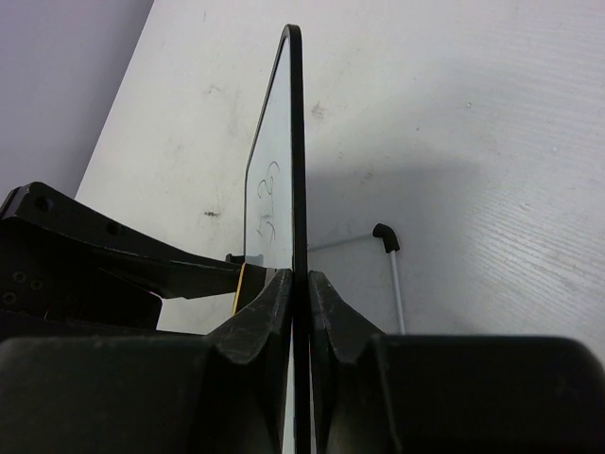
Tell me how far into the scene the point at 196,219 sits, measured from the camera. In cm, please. 44.8 centimeters
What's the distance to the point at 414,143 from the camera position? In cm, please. 28.8 centimeters
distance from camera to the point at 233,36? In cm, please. 47.3 centimeters
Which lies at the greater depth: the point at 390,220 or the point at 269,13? the point at 269,13
